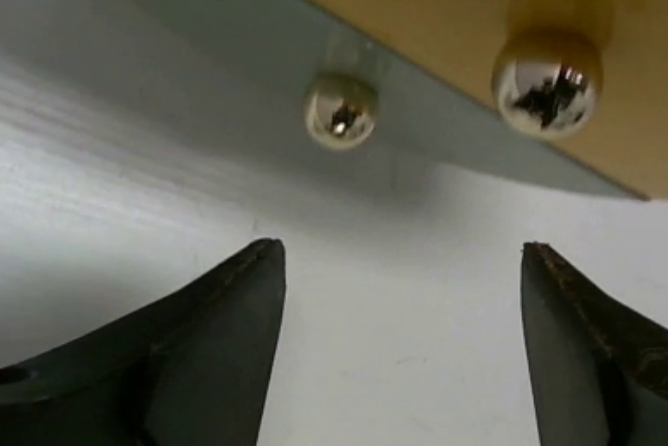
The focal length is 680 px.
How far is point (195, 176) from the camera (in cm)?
23.2
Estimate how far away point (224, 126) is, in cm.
23.9
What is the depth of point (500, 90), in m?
0.140
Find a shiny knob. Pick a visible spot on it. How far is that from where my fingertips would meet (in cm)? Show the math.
Where the fingertips would meet: at (400, 256), depth ≈ 14.9 cm
Shiny knob: at (340, 105), depth ≈ 19.3 cm
Forward = object depth − fingertip depth = 19.3 − 14.9 = 4.4 cm
Right of the fingertips ≈ -1.9 cm
Down from the fingertips ≈ -3.8 cm
Distance = √(forward² + right² + down²) = √(4.4² + (-1.9)² + (-3.8)²) = 6.1 cm
